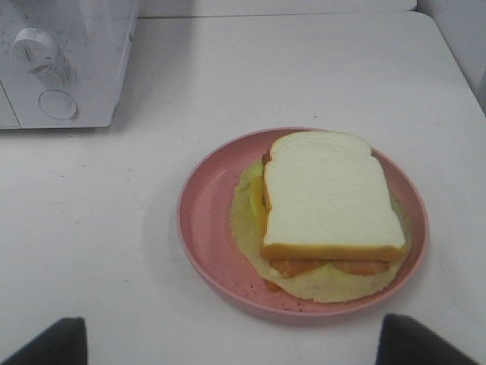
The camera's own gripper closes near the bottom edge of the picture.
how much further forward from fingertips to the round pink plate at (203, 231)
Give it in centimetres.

31.2 cm along the approach axis.

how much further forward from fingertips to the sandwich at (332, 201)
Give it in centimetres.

28.3 cm along the approach axis.

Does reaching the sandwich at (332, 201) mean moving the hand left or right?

My answer: right.

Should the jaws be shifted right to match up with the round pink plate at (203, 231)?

No

